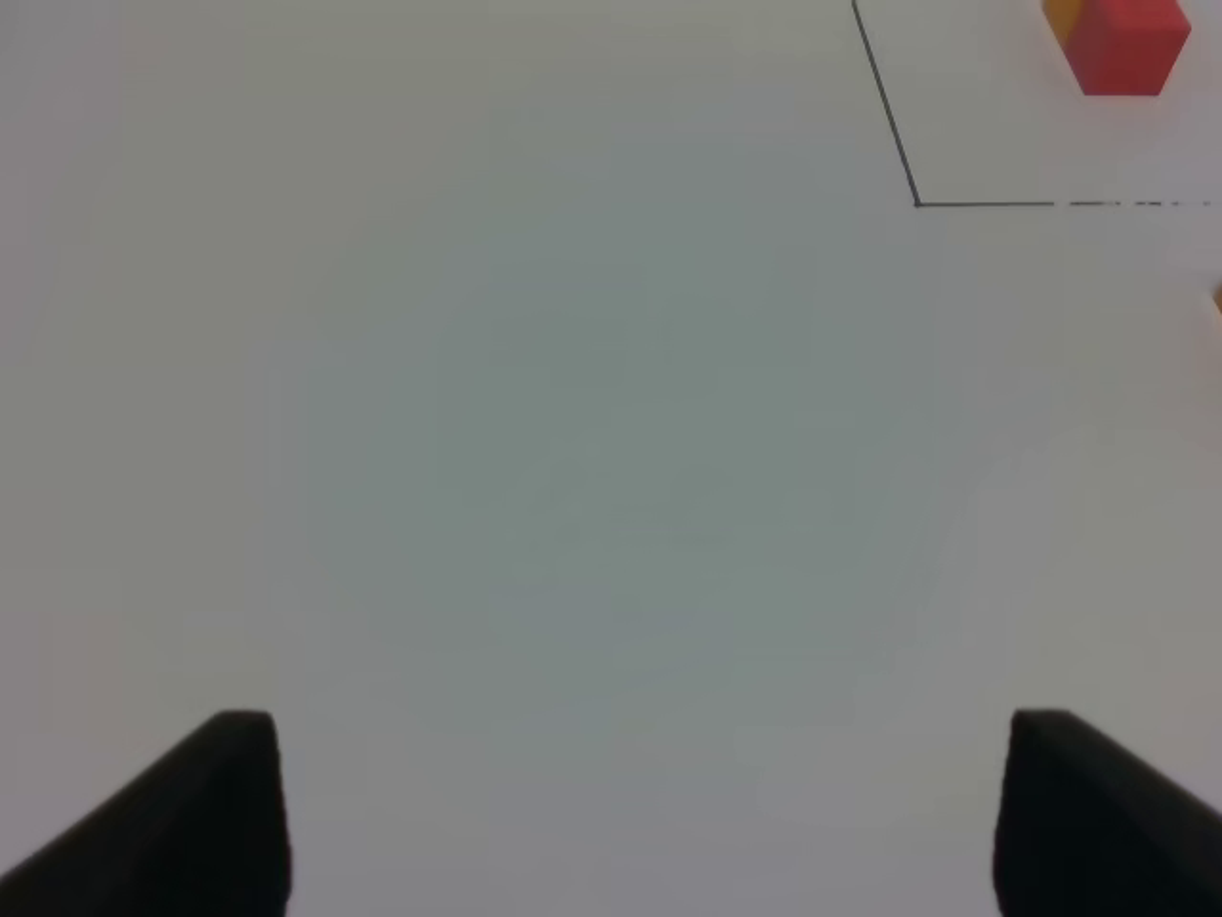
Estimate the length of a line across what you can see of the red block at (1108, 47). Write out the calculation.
Actual size: about 5.4 cm
Endpoints: (1066, 47), (1180, 47)
Size in pixels = 1180 - 1066 = 114 px
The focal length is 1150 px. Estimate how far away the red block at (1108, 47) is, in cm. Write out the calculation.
Depth = focal length * actual size / size in pixels = 1150 * 5.4 / 114 = 54.5 cm
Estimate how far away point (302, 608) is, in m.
0.385
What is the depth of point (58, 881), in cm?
9.1
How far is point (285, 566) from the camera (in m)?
0.394
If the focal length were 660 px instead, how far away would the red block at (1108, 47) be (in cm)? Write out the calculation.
Depth = focal length * actual size / size in pixels = 660 * 5.4 / 114 = 31.3 cm
